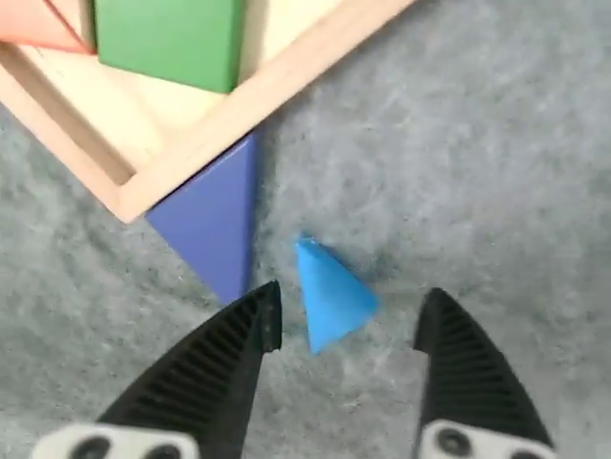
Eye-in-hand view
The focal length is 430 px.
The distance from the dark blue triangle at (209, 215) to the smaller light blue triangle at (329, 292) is 2 inches.
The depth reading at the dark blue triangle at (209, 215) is 5 inches.
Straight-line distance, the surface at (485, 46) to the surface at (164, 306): 5 inches.
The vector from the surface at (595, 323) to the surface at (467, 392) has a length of 3 inches.
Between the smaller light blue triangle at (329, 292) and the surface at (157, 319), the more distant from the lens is the surface at (157, 319).
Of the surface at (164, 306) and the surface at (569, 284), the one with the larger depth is the surface at (164, 306).
